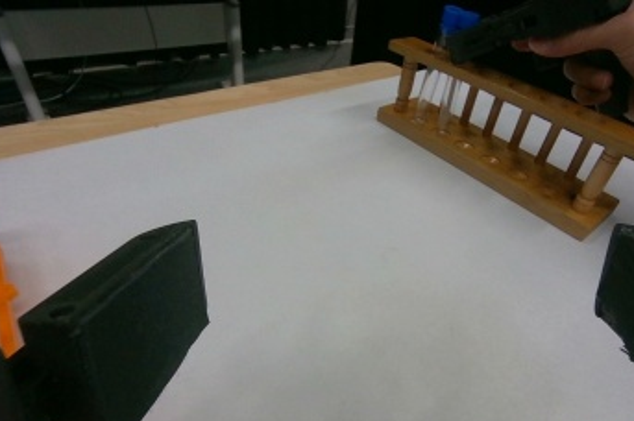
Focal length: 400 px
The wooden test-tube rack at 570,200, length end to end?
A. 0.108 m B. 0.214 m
B
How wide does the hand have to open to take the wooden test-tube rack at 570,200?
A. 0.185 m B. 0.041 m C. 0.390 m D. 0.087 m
D
